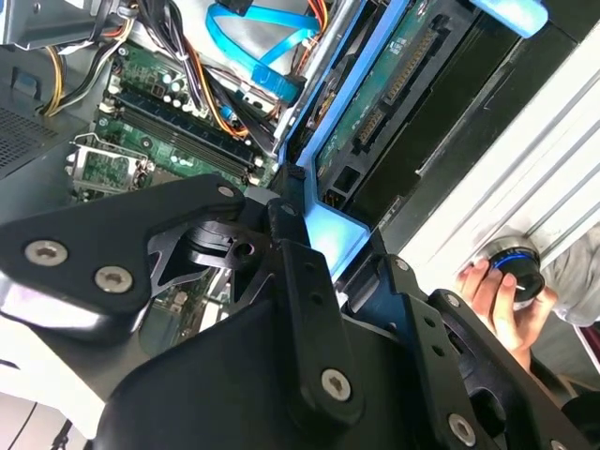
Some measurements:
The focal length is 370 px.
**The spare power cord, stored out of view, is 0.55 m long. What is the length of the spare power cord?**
The spare power cord is 0.55 m long.

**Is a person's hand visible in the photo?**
Yes, a person's hand is visible on the right side.

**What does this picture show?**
A black robotic gripper is over an open computer case with green circuit boards, cables and a blue bracket, while a person's hand holds a round black and silver knob nearby.

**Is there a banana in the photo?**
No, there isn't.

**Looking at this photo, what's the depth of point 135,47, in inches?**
12.8

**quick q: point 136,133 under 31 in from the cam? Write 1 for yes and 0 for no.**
1

